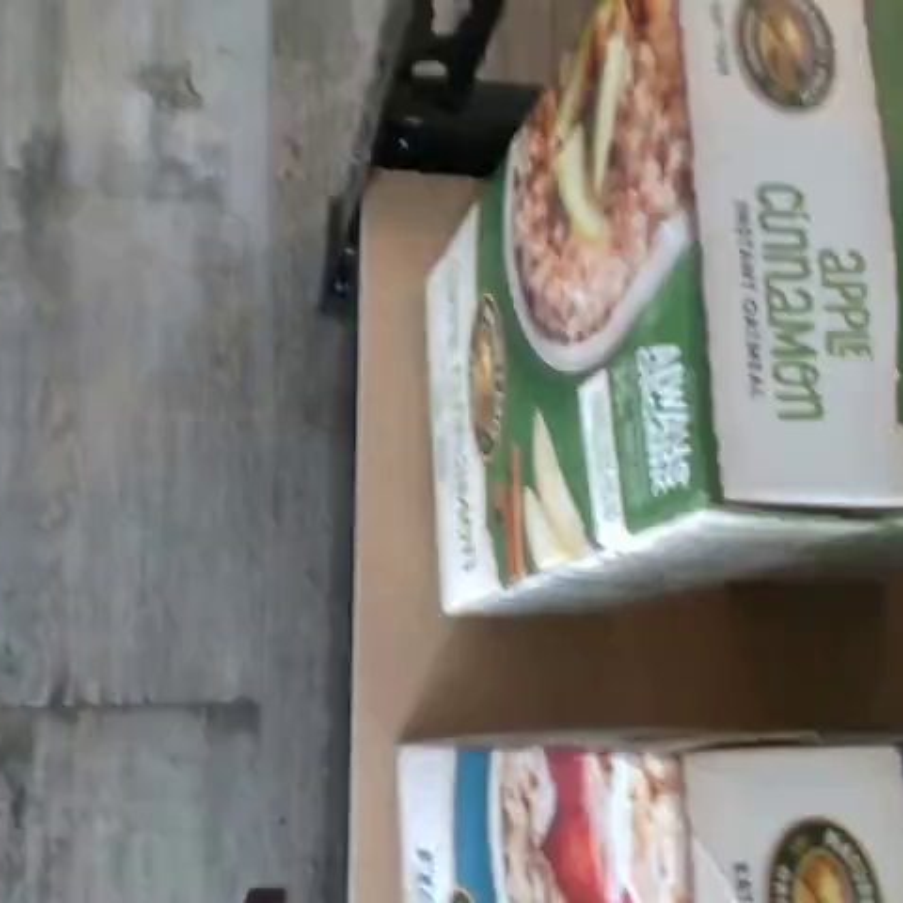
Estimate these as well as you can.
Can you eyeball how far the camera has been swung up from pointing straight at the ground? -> roughly 19°
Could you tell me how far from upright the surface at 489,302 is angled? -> roughly 3°
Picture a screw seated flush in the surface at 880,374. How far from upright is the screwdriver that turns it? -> roughly 2°
